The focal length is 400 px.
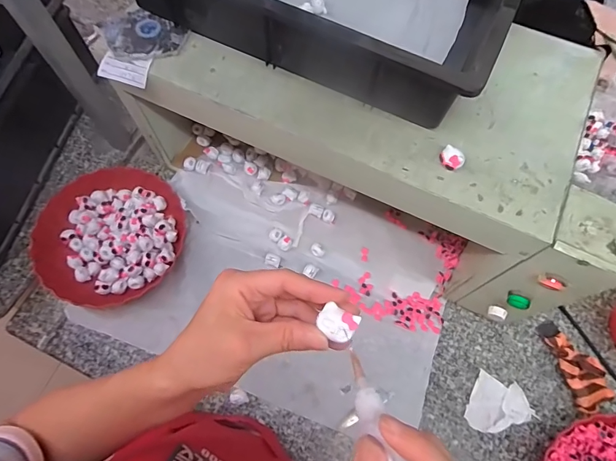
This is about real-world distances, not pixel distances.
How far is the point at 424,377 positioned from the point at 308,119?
0.443 meters

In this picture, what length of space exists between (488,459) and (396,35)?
61.7 centimetres

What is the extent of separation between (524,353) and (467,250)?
0.190m

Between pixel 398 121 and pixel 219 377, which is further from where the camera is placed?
pixel 398 121

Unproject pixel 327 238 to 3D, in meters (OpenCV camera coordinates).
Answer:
(0.035, 0.014, 0.705)

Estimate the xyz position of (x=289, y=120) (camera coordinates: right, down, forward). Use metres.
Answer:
(-0.022, -0.129, 0.467)

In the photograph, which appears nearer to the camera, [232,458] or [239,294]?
[239,294]

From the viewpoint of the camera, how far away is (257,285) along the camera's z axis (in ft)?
0.870

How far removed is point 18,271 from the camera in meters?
0.692

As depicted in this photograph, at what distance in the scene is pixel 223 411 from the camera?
0.615 metres

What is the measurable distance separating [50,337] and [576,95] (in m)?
0.840

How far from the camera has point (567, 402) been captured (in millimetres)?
626

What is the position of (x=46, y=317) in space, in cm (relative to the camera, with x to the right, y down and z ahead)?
(-44.0, 14.6, 67.0)

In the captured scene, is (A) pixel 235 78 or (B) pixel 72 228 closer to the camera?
(A) pixel 235 78

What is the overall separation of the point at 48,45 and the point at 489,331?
816 millimetres

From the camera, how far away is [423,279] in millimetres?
682

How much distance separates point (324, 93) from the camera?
47.9 cm

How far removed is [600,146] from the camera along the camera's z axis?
2.562 ft

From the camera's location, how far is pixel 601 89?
82.5cm

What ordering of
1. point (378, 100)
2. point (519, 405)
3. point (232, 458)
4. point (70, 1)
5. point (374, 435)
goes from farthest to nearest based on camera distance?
point (70, 1)
point (519, 405)
point (378, 100)
point (232, 458)
point (374, 435)

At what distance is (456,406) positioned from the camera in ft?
2.048

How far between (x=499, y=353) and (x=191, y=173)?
623 mm

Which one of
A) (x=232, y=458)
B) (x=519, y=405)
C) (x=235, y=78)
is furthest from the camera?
(x=519, y=405)
